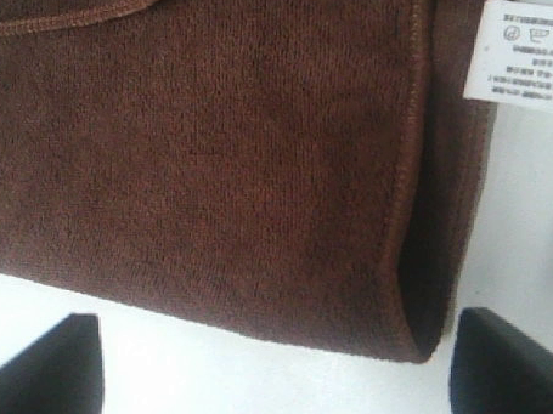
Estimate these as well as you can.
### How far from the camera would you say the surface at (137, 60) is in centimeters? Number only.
16.0

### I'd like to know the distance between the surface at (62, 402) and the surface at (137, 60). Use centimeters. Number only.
9.3

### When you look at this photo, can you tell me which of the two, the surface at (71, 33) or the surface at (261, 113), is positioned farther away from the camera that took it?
surface at (71, 33)

